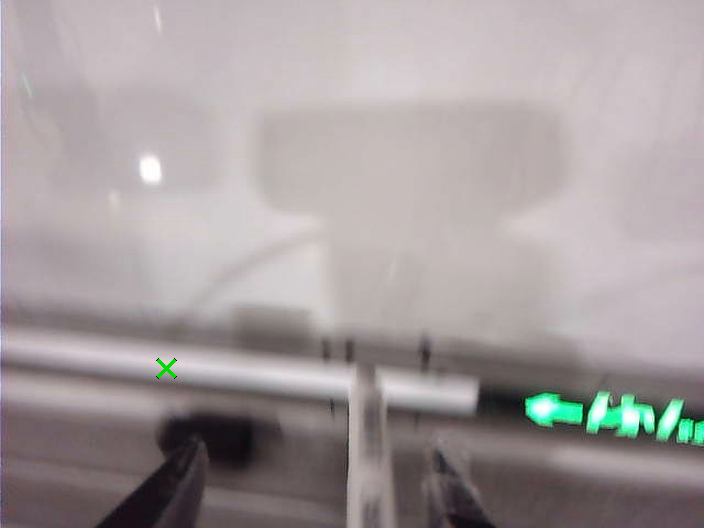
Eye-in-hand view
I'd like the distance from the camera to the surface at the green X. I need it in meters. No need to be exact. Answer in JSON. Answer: {"value_m": 0.21}
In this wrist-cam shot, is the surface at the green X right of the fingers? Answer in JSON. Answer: {"value": false}
